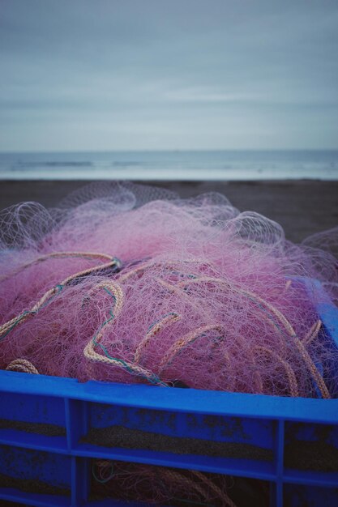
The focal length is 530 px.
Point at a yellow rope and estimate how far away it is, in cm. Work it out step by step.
Position in the image: (100, 335)
Edges: (98, 283), (130, 372)
Size in pixels = sqrt((130 - 98)^2 + (372 - 283)^2) = 95 px
Actual size ≈ 15.5 cm
Depth = focal length * actual size / size in pixels = 530 * 15.5 / 95 = 86.5 cm
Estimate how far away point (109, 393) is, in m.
0.83
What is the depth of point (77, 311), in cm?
105.6
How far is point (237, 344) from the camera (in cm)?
100.2
